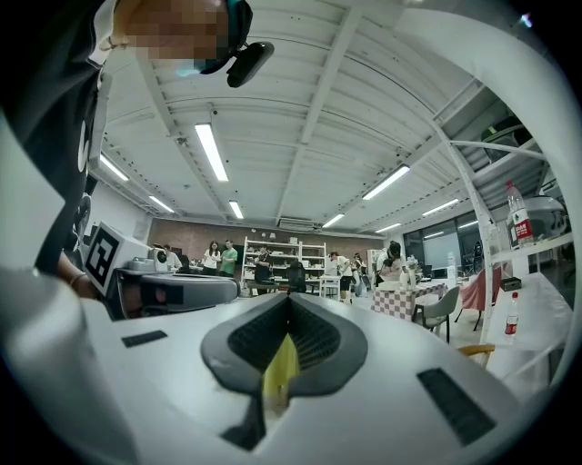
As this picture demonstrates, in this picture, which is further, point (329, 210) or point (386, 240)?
point (386, 240)

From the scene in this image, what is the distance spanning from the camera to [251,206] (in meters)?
4.38

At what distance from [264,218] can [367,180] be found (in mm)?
3793

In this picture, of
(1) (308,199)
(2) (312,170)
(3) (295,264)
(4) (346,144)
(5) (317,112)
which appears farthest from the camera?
(1) (308,199)

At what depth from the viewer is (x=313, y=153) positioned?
2.23 meters

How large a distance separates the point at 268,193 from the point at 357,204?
2.45m

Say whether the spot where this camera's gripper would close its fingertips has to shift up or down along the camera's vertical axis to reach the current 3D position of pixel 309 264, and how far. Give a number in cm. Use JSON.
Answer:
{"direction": "down", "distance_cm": 135.4}

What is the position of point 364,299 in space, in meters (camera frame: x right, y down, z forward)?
(2.429, 2.358, 3.885)

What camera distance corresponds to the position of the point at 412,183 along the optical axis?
2.59 meters

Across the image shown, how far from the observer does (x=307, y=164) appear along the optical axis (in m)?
2.52

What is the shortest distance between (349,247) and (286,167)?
14.407ft

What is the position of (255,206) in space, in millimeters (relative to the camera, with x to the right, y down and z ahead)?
(-1146, -689, 4369)

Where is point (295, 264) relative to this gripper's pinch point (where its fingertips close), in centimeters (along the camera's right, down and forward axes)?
(12.6, 85.4, 316.5)

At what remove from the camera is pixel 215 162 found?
1.84 meters

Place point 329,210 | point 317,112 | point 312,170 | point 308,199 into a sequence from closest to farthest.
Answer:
1. point 317,112
2. point 312,170
3. point 308,199
4. point 329,210

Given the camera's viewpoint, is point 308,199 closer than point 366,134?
No

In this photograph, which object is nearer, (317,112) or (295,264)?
(317,112)

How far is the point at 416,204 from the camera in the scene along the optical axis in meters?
3.29

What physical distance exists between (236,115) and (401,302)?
10.257 ft

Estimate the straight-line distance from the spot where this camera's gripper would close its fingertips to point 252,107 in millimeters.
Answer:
2162

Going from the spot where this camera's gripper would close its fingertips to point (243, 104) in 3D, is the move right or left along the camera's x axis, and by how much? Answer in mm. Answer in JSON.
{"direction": "left", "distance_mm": 604}

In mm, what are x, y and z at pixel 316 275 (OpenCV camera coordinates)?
(1026, 1849, 5052)

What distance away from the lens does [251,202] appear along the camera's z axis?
4.16 meters

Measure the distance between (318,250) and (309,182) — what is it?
3129mm

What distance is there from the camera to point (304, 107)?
56.31 inches

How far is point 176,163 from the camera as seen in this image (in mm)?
2322

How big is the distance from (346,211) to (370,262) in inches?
113.13
